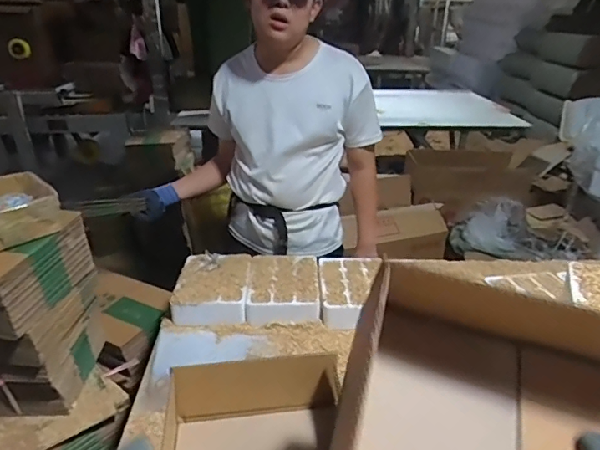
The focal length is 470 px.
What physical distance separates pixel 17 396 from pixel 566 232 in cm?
250.2

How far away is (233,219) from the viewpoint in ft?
4.649

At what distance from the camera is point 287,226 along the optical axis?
1346 millimetres

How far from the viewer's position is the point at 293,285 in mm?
1215

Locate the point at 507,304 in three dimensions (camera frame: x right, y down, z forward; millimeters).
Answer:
(174, 66, 394)

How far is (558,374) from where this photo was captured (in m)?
0.452

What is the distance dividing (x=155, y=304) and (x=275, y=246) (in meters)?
0.521

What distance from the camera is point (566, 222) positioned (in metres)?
2.567

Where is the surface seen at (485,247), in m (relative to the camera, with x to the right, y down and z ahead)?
(0.869, 0.104, 2.199)

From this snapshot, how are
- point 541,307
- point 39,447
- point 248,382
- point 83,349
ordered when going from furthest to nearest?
point 83,349 → point 39,447 → point 248,382 → point 541,307

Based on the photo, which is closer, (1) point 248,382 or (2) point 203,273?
(1) point 248,382

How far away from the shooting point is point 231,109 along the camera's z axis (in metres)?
1.294

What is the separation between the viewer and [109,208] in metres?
1.375

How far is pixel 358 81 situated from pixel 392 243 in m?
0.919

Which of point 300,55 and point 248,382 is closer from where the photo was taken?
point 248,382

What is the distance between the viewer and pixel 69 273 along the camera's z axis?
1084mm

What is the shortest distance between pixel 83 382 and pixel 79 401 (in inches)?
2.53

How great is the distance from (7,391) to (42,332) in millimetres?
205

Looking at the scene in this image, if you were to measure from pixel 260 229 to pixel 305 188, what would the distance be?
0.176 meters

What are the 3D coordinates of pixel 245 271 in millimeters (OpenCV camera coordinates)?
(-147, 124, 1259)

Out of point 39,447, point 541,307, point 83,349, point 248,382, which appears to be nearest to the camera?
point 541,307

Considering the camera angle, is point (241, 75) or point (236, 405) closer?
point (236, 405)

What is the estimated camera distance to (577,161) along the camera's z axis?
242.4cm
